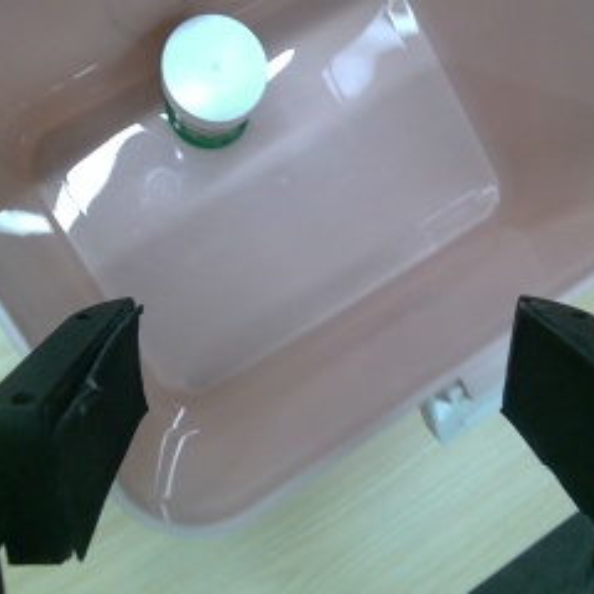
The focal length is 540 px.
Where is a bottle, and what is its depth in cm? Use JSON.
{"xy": [214, 77], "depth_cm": 20.0}
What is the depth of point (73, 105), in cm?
24.3
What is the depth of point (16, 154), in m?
0.239
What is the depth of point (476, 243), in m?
0.271
